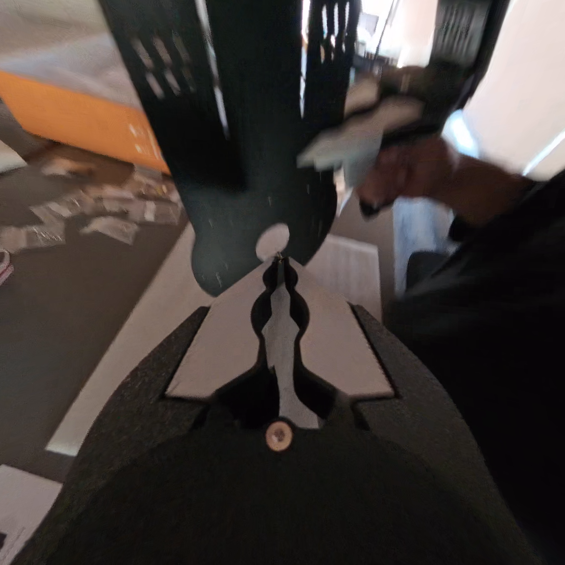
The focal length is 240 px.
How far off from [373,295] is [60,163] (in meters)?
0.51

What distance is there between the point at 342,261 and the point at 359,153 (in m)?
0.18

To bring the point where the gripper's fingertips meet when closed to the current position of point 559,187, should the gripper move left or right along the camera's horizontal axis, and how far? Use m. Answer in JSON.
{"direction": "right", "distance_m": 0.234}

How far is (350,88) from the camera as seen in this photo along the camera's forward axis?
20.8 centimetres

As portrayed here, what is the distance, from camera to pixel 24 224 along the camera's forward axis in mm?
296

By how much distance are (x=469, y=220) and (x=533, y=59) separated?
3325 mm

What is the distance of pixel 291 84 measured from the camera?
0.455ft

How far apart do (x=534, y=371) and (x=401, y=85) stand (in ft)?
0.75

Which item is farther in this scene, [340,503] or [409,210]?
[409,210]

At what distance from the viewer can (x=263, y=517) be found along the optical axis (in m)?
0.04

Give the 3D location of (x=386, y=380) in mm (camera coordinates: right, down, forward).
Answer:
(29, 28, 67)

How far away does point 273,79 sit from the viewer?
0.13 meters

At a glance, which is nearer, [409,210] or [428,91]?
[428,91]

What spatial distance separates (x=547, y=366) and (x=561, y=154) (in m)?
2.47

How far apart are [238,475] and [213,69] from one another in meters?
0.16

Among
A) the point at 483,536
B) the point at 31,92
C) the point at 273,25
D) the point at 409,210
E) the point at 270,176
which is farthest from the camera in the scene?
the point at 409,210

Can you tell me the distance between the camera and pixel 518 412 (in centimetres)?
15.2

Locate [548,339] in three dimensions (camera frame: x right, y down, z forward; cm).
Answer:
(16.8, 3.6, 15.0)

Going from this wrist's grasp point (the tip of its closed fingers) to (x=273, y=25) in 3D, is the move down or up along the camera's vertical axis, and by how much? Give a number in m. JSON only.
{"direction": "up", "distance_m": 0.111}

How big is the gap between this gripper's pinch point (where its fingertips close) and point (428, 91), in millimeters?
173

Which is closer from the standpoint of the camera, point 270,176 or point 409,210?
point 270,176

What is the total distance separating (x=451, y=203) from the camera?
283 millimetres

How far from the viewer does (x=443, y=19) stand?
18.0 centimetres

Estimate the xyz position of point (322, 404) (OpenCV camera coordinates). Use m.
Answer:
(0.012, 0.037, 0.071)

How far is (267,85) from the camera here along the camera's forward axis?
0.13 meters

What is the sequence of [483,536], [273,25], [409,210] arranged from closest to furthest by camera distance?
[483,536] → [273,25] → [409,210]

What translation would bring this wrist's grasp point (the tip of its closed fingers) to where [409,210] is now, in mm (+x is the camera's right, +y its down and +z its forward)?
(1258, -703, 2202)
